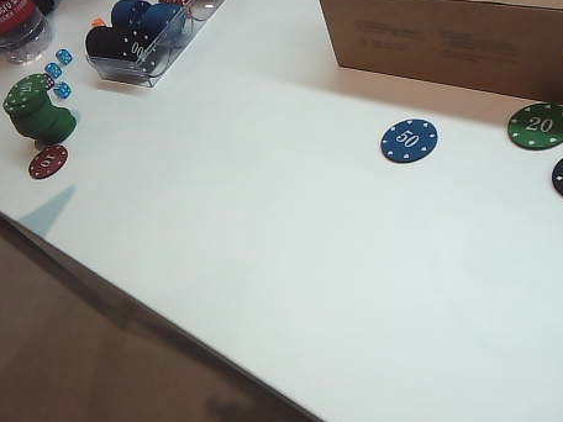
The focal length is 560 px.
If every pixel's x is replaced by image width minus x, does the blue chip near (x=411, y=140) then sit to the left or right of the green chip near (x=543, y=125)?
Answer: right
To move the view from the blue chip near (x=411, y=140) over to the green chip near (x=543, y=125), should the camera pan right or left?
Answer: right
